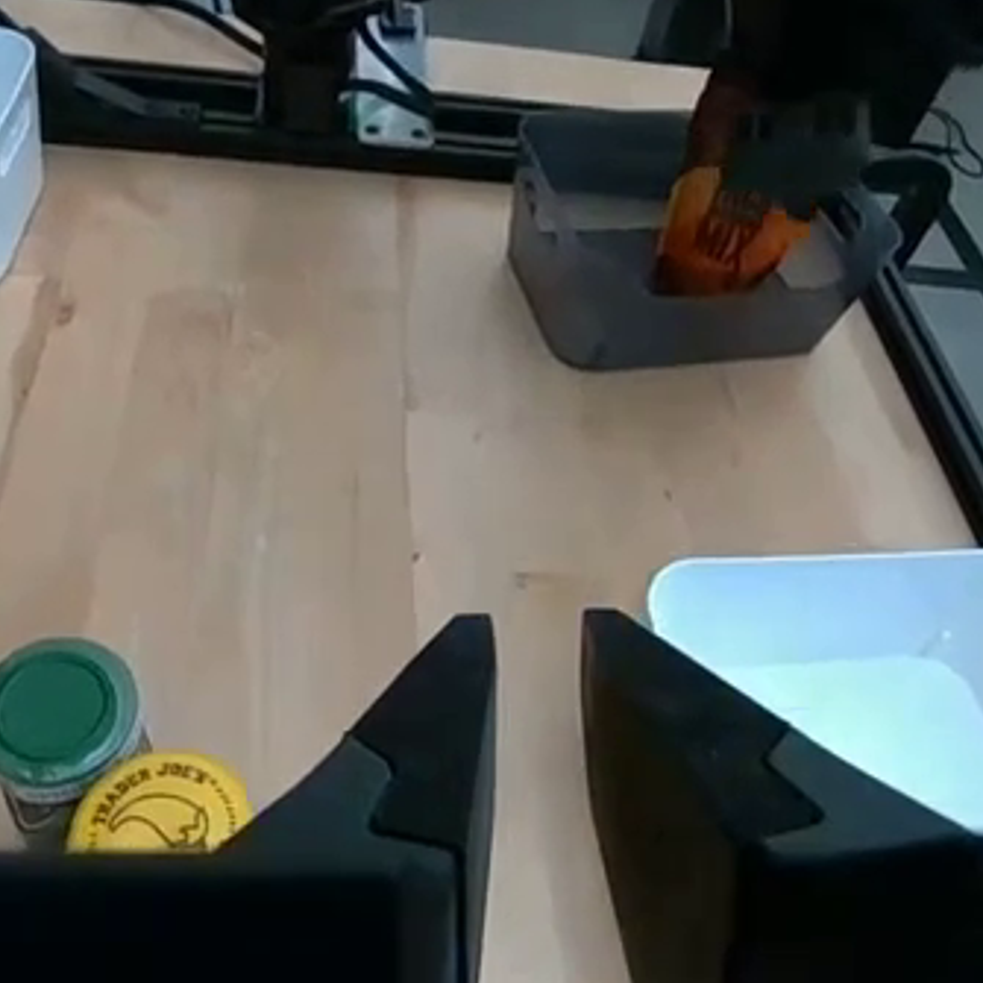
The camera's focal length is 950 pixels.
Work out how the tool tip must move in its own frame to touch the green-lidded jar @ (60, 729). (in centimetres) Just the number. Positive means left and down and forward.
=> +11.5, +9.9, +12.7
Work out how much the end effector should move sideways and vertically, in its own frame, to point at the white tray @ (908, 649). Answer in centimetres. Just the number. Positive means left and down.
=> -20.6, +16.7
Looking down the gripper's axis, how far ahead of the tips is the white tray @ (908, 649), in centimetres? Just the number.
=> 28.9
